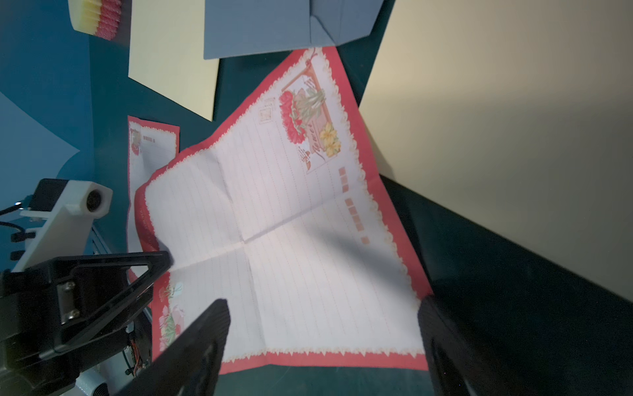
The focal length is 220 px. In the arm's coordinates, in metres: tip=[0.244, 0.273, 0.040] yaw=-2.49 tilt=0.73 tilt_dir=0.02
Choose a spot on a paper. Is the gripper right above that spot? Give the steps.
Paper: pixel (269, 211)
Where the gripper would land: (351, 285)
Offset right in the picture ≈ -0.061 m
Offset up in the picture ≈ 0.032 m
Picture right, in the arm's axes = (cos(yaw), sin(yaw)) = (cos(-2.49), sin(-2.49)) = (-0.795, -0.606)
Picture up, in the arm's axes = (-sin(yaw), cos(yaw)) = (0.606, -0.795)
Move = offset right · picture right + offset up · picture up = -0.061 · (-0.795, -0.606) + 0.032 · (0.606, -0.795) = (0.068, 0.012) m
Target = tip + move = (0.244, 0.273) + (0.068, 0.012) = (0.312, 0.285) m
Length of the move = √(0.068² + 0.012²) = 0.069 m
Lined up (within 0.02 m)? 0.069 ≥ 0.02, so no
